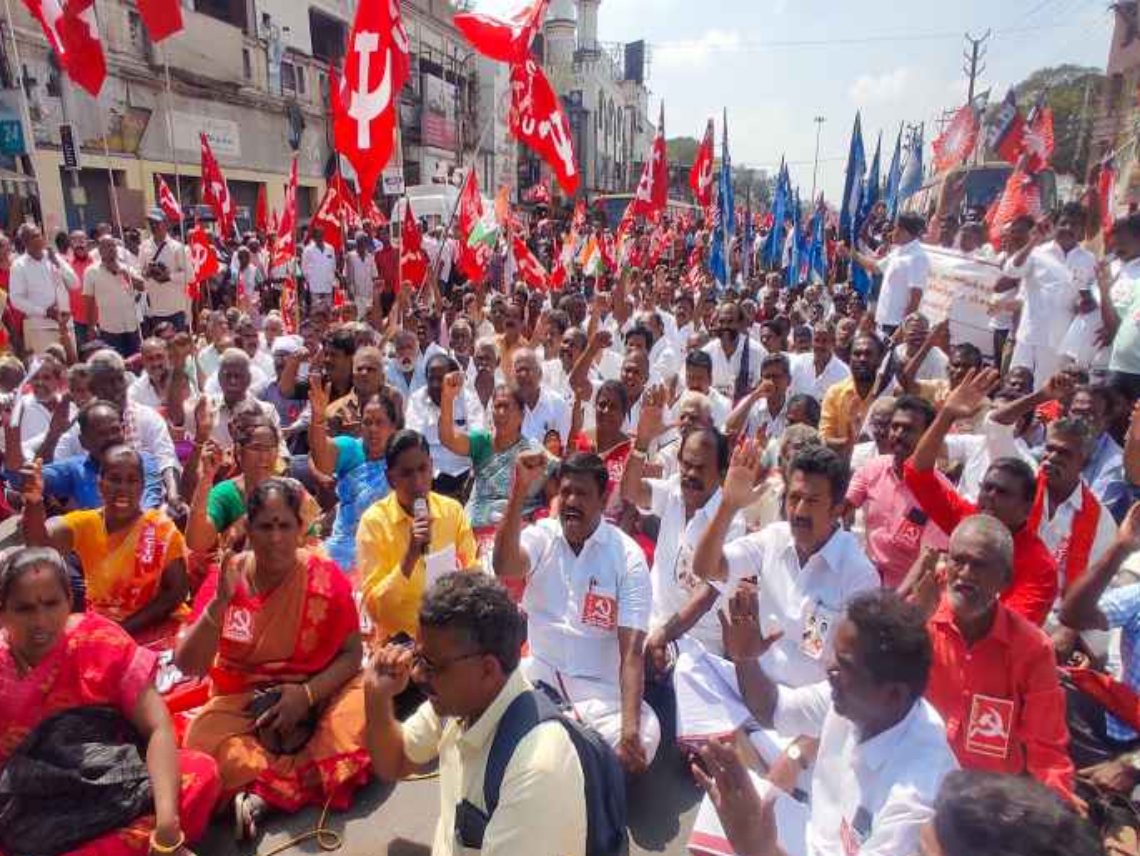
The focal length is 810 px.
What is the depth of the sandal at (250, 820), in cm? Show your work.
Opposite edges: (249, 792), (249, 843)
Actual size ≈ 18.6 cm
Size in the image = 843 - 792 = 51 px
Depth = focal length × actual size / size in the image = 810 × 18.6 / 51 = 295.4 cm
